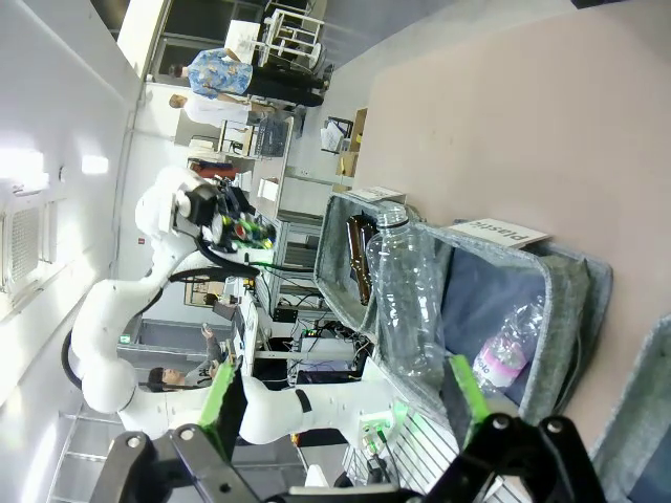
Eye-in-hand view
farther one between the spot at [280, 80] and the spot at [404, 36]	The spot at [280, 80]
distance to the spot at [350, 233] minus distance to the spot at [485, 377]	0.41 meters
distance from the spot at [405, 25] to the spot at [404, 36]	0.09 meters
viewer distance to the spot at [219, 83]	3.74 meters
sensor-to-spot at [170, 220] distance	0.71 meters
